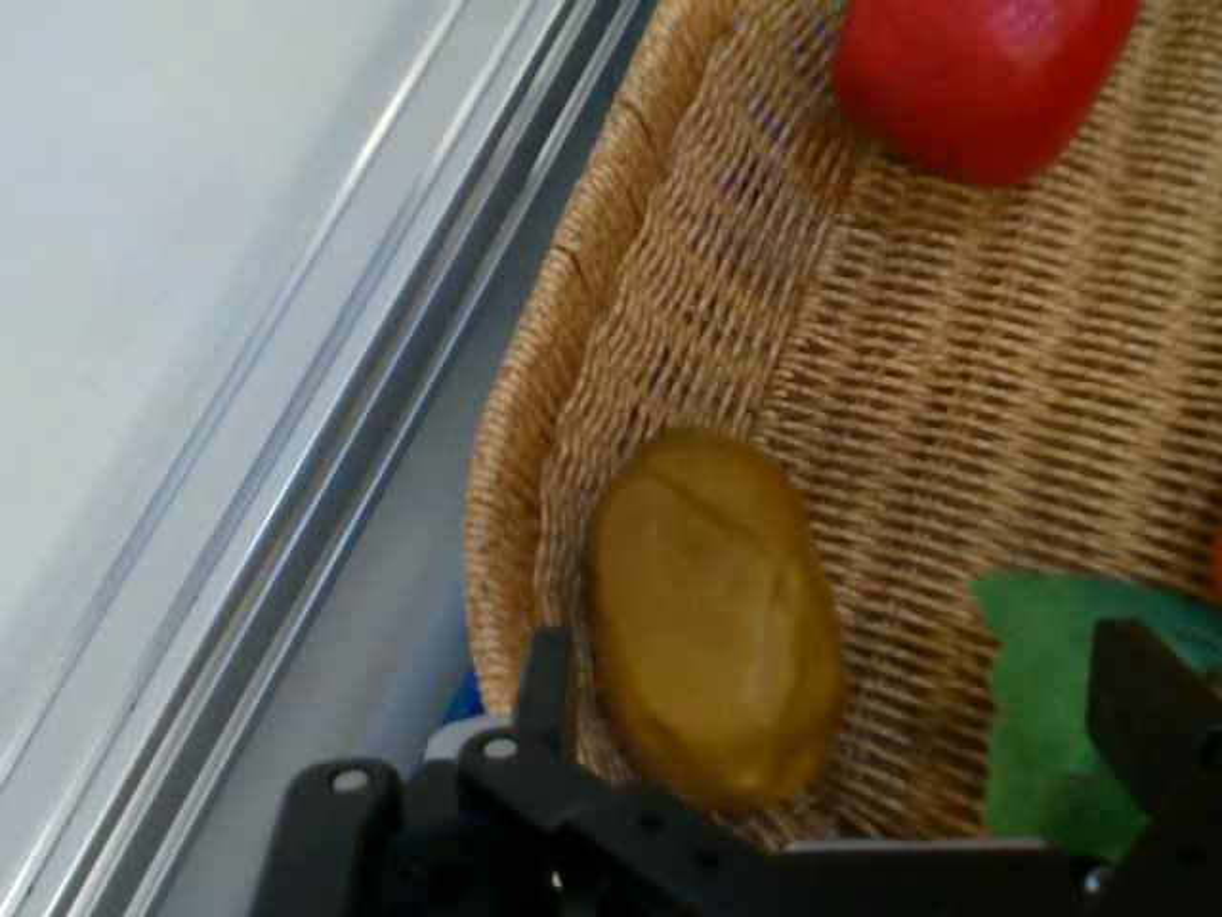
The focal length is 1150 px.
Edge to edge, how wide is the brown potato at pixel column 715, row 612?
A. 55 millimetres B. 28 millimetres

A.

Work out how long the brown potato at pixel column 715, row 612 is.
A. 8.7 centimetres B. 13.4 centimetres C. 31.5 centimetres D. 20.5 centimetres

A.

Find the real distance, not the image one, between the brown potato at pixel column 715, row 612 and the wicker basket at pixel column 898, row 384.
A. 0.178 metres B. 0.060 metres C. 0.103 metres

C.

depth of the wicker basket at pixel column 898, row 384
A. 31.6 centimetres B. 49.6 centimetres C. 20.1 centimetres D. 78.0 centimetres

A.

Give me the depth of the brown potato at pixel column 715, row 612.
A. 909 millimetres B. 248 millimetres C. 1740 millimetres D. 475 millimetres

B.

